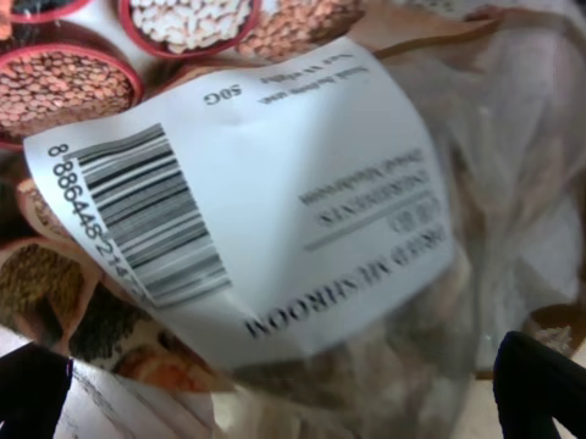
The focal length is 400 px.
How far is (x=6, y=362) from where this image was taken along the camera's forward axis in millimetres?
73

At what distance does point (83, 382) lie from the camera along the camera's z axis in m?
0.108

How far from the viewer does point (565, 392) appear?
2.95 inches

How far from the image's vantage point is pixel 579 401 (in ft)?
0.237

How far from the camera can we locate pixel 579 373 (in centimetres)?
7.6

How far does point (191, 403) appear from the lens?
114 millimetres

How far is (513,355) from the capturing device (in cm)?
9.0

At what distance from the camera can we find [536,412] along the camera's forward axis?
3.40 inches

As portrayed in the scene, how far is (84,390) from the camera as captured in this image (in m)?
0.109
